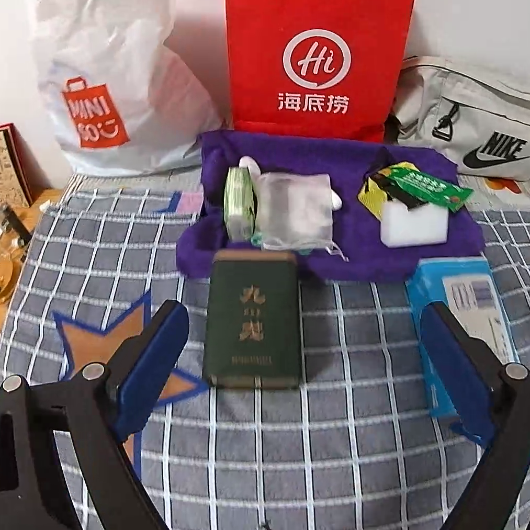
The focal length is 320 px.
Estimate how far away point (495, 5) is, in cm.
39.9
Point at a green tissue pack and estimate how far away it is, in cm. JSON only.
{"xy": [239, 202], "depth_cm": 34.1}
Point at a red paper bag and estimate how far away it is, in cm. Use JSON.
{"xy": [318, 48], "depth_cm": 36.0}
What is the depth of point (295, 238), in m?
0.355
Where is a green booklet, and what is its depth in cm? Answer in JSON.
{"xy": [254, 320], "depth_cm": 25.3}
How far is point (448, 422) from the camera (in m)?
0.253
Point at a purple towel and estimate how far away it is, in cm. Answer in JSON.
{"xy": [411, 260], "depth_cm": 33.8}
